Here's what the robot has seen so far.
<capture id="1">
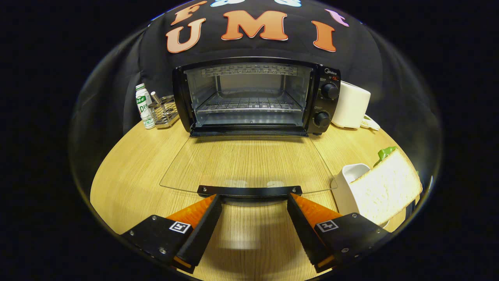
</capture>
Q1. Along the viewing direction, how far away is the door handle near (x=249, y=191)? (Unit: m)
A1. 0.159 m.

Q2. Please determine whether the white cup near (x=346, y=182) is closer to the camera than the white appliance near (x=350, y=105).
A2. Yes.

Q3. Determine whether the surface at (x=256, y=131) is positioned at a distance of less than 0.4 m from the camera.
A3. Yes.

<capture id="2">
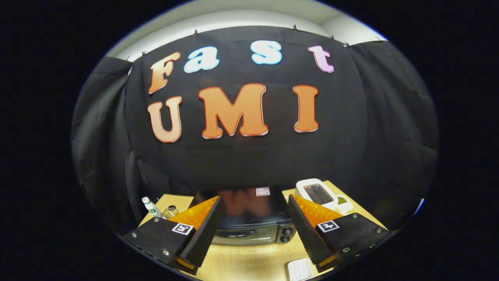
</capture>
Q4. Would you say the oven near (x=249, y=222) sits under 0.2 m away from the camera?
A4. No.

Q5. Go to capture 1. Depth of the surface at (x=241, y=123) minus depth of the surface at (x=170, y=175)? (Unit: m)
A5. 0.082 m.

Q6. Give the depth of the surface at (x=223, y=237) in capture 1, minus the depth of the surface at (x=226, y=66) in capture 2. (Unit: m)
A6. -0.450 m.

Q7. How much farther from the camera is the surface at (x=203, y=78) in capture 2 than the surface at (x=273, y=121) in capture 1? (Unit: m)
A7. 0.289 m.

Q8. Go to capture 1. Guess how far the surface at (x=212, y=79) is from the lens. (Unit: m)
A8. 0.324 m.

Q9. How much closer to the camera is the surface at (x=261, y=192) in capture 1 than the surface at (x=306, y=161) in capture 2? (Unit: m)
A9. 0.544 m.

